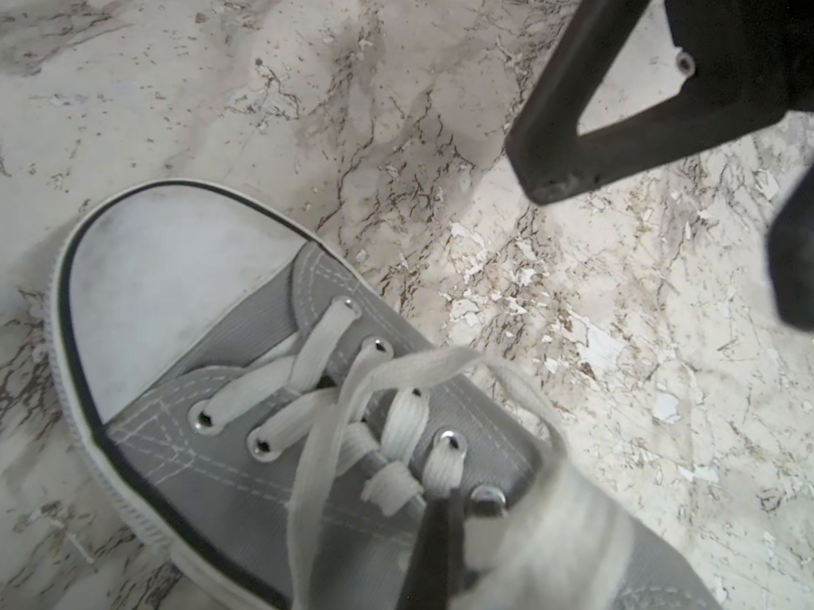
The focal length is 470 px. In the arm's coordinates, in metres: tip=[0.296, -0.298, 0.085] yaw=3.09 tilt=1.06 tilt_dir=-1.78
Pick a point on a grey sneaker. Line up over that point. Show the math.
Grey sneaker: at (271, 415)
Going straight down, the gripper lands at: (395, 544)
Gap right in the image ≈ -0.042 m
Gap up in the image ≈ 0.025 m
Image right, in the arm's axes = (cos(yaw), sin(yaw)) = (cos(3.09), sin(3.09)) = (-0.999, 0.052)
Image up, in the arm's axes = (-sin(yaw), cos(yaw)) = (-0.052, -0.999)
Move = gap right × image right + gap up × image up = -0.042 × (-0.999, 0.052) + 0.025 × (-0.052, -0.999) = (0.041, -0.027) m
Target = tip + move = (0.296, -0.298) + (0.041, -0.027) = (0.337, -0.325) m
Length of the move = √(0.041² + (-0.027)²) = 0.049 m
Lined up before moving (within 0.02 m)? 0.049 ≥ 0.02, so no
